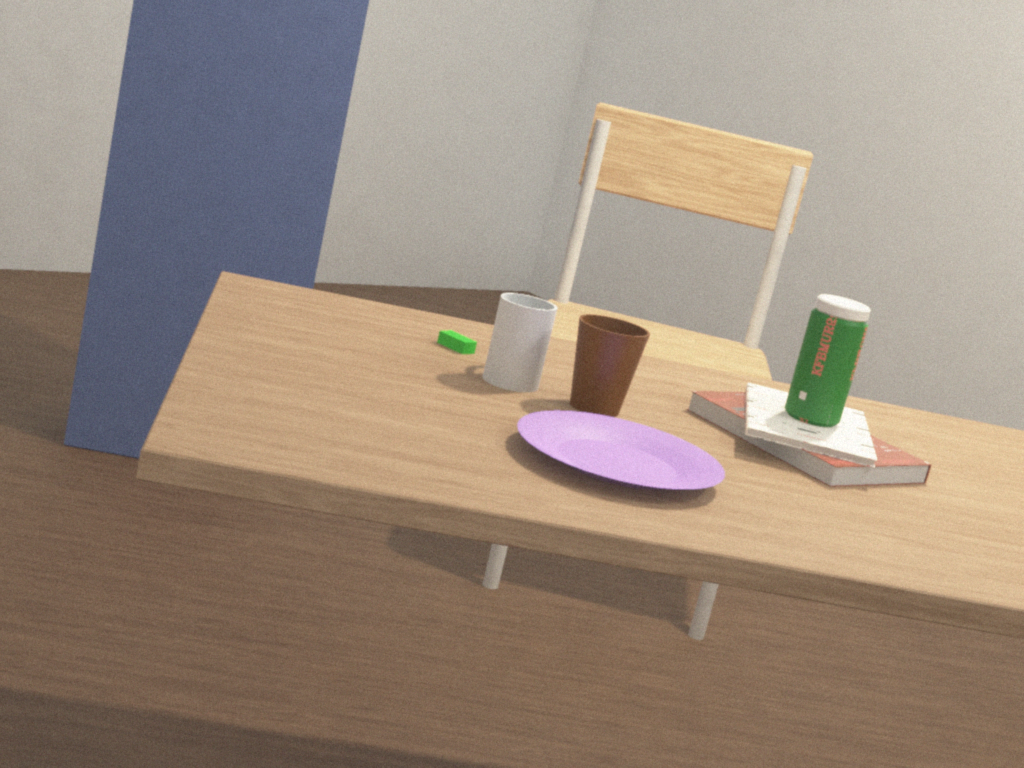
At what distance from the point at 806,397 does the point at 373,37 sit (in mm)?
3075

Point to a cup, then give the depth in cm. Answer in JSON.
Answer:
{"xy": [605, 363], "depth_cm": 180.5}

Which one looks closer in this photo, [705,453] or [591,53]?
[705,453]

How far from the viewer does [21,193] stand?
4.136 meters

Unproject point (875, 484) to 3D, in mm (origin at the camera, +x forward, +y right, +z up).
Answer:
(1811, 416, -115)

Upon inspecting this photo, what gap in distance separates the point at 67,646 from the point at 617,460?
101.9 cm

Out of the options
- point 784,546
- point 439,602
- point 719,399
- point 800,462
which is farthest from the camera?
point 439,602

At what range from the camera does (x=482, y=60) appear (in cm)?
494.3

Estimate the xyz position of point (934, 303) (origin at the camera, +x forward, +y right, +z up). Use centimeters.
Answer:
(419.6, 112.0, 21.3)

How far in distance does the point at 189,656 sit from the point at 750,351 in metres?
1.262

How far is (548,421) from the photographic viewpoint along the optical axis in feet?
5.615

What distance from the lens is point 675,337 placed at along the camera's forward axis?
3015 mm

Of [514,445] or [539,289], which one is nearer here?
[514,445]

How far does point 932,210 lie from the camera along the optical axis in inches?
165.29

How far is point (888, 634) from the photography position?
3.061 m

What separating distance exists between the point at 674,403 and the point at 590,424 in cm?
25.1

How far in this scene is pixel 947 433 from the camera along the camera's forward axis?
7.010ft

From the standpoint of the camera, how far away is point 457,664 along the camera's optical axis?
2.513 metres

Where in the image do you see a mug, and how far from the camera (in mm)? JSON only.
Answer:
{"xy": [519, 342], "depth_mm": 1838}
